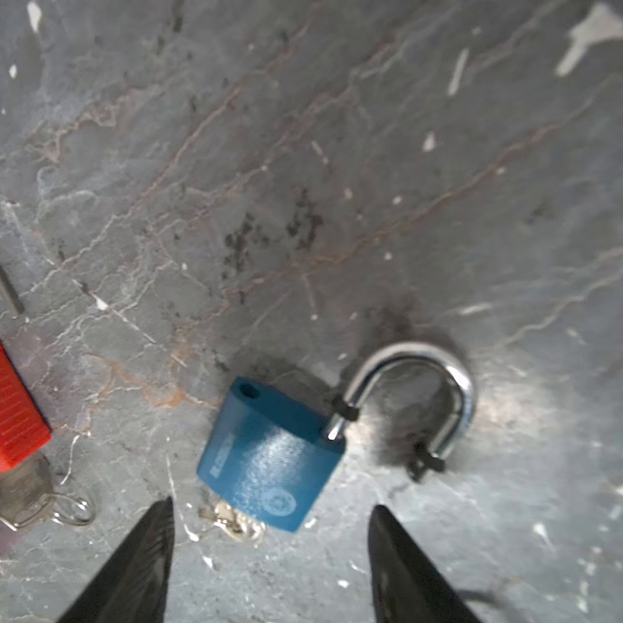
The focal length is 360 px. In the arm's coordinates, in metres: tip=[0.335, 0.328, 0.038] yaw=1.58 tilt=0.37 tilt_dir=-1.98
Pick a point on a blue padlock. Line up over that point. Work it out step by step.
Blue padlock: pixel (272, 455)
Spot straight below the gripper: (279, 487)
Offset right in the picture: about -0.002 m
Offset up in the picture: about 0.010 m
Picture right, in the arm's axes = (cos(yaw), sin(yaw)) = (cos(1.58), sin(1.58)) = (-0.009, 1.000)
Picture up, in the arm's axes = (-sin(yaw), cos(yaw)) = (-1.000, -0.009)
Move = offset right * picture right + offset up * picture up = -0.002 * (-0.009, 1.000) + 0.010 * (-1.000, -0.009) = (-0.010, -0.002) m
Goal = tip + move = (0.335, 0.328) + (-0.010, -0.002) = (0.325, 0.326) m
Distance to move = sqrt((-0.010)^2 + (-0.002)^2) = 0.010 m
Lined up to begin with (within 0.02 m)? 0.010 < 0.02, so yes
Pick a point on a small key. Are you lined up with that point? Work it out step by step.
Small key: pixel (232, 524)
Spot straight below the gripper: (279, 487)
Offset right in the picture: about -0.022 m
Offset up in the picture: about -0.036 m
Picture right, in the arm's axes = (cos(yaw), sin(yaw)) = (cos(1.58), sin(1.58)) = (-0.009, 1.000)
Picture up, in the arm's axes = (-sin(yaw), cos(yaw)) = (-1.000, -0.009)
Move = offset right * picture right + offset up * picture up = -0.022 * (-0.009, 1.000) + (-0.036) * (-1.000, -0.009) = (0.036, -0.022) m
Goal = tip + move = (0.335, 0.328) + (0.036, -0.022) = (0.371, 0.306) m
Distance to move = sqrt(0.036^2 + (-0.022)^2) = 0.042 m
Lined up (within 0.02 m)? 0.042 >= 0.02, so no
